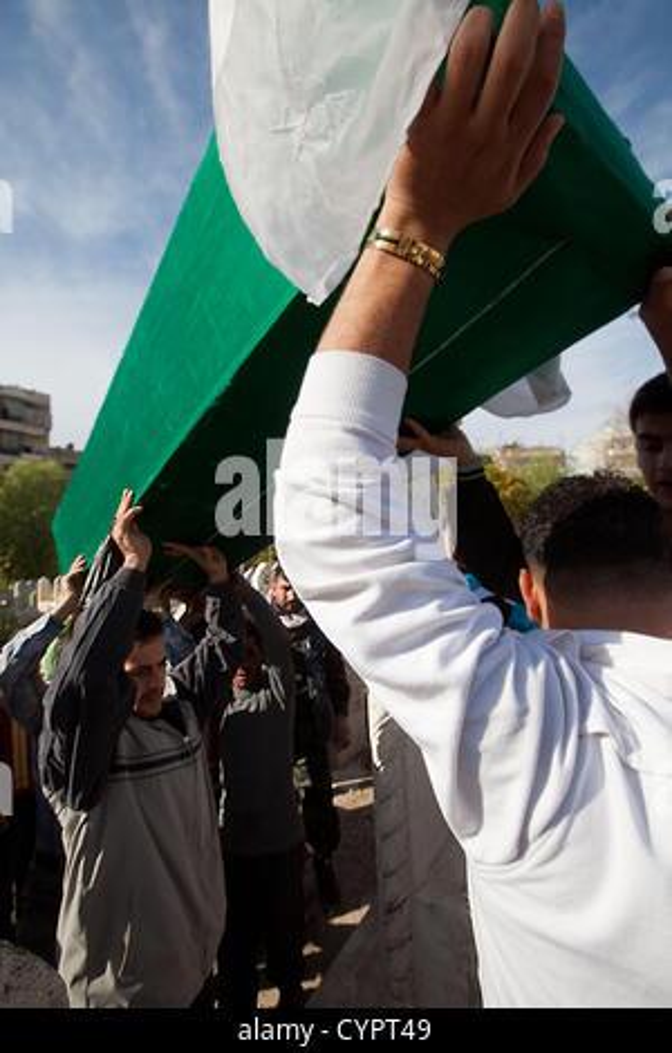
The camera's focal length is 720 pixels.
Looking at the picture, what's the actual width of the man with dark hair at (140, 787) in feet? Tell me briefly. Answer: Just about 1.3 ft.
